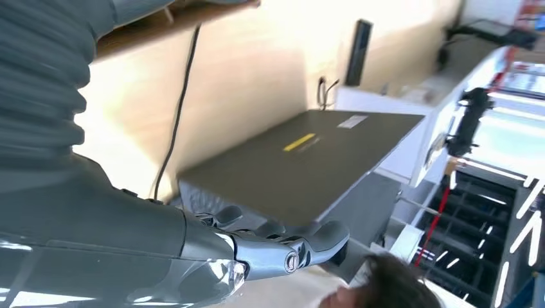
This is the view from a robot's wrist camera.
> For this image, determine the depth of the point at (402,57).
Around 104.0 centimetres
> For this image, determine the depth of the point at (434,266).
Around 531.7 centimetres
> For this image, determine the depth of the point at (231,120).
Around 49.7 centimetres
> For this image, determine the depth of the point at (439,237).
Around 536.1 centimetres
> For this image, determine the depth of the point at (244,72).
Around 48.0 centimetres
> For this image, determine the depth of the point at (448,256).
Around 521.4 centimetres
